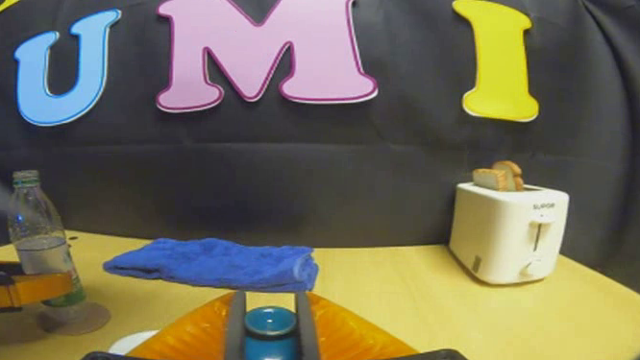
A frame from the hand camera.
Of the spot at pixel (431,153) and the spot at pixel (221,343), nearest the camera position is the spot at pixel (221,343).
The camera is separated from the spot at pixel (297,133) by 0.522 meters.
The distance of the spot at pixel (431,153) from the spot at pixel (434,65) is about 0.181 meters.
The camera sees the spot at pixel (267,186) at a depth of 0.545 meters.
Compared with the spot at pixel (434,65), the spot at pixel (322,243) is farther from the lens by 0.083 meters.
